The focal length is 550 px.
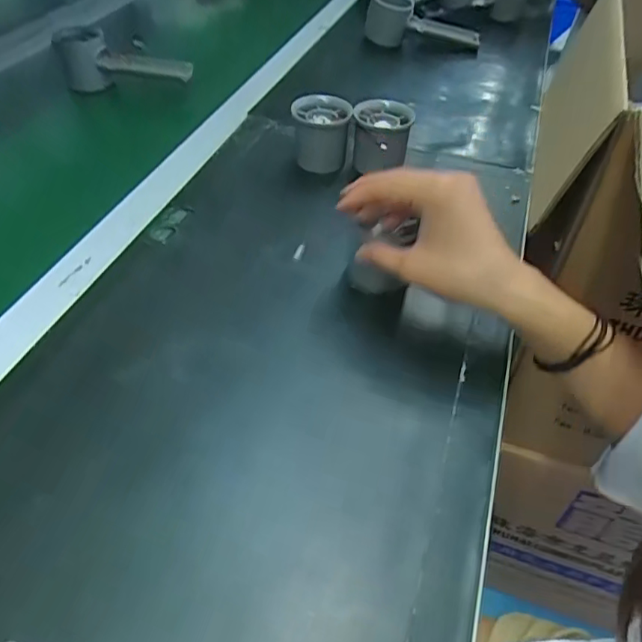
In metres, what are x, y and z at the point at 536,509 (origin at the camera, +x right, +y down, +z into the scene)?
(0.299, 0.262, 0.761)

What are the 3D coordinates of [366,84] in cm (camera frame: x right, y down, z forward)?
(7.4, -38.5, 89.3)

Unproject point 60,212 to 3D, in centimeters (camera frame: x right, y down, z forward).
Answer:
(-36.0, -15.1, 75.9)

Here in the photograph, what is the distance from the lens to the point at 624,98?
65.7 centimetres

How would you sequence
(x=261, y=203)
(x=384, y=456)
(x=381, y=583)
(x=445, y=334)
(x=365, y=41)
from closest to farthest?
(x=381, y=583) → (x=384, y=456) → (x=445, y=334) → (x=261, y=203) → (x=365, y=41)

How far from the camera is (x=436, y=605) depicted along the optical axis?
10.26 inches

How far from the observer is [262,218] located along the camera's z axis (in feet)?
1.613

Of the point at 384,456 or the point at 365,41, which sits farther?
the point at 365,41

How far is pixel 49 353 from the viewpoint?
1.149 ft

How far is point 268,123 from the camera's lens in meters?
0.590

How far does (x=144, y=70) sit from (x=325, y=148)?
0.273 metres

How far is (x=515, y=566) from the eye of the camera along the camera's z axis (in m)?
0.886

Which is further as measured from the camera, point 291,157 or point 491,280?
point 291,157

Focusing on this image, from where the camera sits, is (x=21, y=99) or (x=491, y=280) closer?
(x=491, y=280)

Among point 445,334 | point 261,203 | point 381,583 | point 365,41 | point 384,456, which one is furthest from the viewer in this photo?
point 365,41

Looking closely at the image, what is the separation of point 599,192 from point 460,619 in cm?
31.2

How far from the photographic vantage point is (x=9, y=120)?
693 mm

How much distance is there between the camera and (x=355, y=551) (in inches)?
10.99

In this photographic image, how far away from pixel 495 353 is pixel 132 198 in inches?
12.90

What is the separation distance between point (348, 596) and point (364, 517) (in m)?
0.041

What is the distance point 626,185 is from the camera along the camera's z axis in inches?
15.66

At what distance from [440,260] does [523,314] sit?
61mm

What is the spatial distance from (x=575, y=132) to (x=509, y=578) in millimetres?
710
